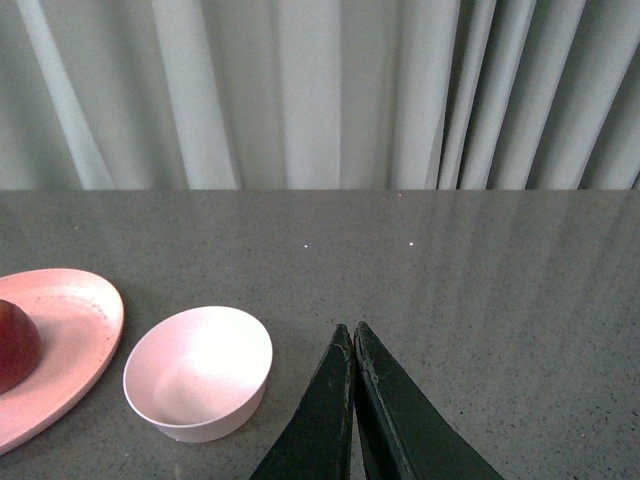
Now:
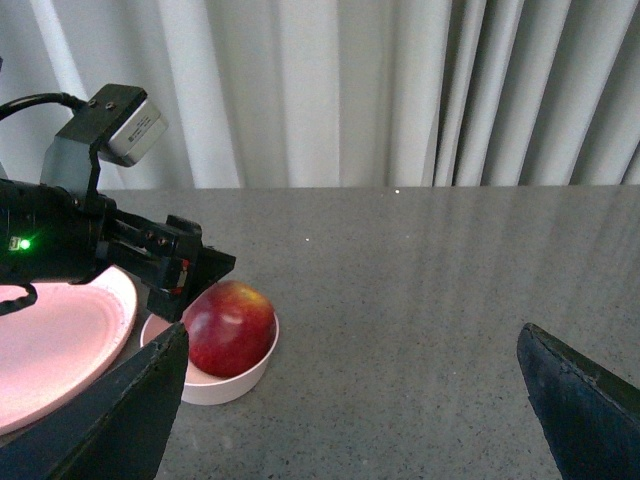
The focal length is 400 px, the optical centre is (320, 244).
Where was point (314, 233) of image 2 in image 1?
[313, 239]
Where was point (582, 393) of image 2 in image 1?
on the gripper
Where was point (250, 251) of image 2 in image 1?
[245, 258]
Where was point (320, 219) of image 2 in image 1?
[319, 224]
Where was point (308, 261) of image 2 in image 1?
[307, 270]
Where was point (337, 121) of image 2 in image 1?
[338, 121]
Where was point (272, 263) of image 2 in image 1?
[269, 272]
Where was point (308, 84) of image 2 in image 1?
[308, 82]
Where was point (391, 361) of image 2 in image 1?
hidden
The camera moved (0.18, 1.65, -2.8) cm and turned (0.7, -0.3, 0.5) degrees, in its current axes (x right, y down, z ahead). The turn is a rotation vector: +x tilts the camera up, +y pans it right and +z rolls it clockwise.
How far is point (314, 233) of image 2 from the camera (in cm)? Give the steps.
Match in image 1: (313, 239)
Lens distortion: small
Without the rotation = (313, 239) rotated by (-0.7, 0.3, -0.5) degrees = (315, 244)
Parallax in y = 244 - 233 = 11 px
Pixels from centre = 244 - 244 = 0 px
Depth = (focal length * move down - pixels from centre * move ahead) / parallax = (400 * 1.65 - 0 * (-2.8)) / 11 = (660 - 0) / 11 = 660 / 11 = 60.0 cm
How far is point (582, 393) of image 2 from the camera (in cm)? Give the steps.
Match in image 1: it moves with the camera, so can't triangulate
Depth ~ 7.8 cm
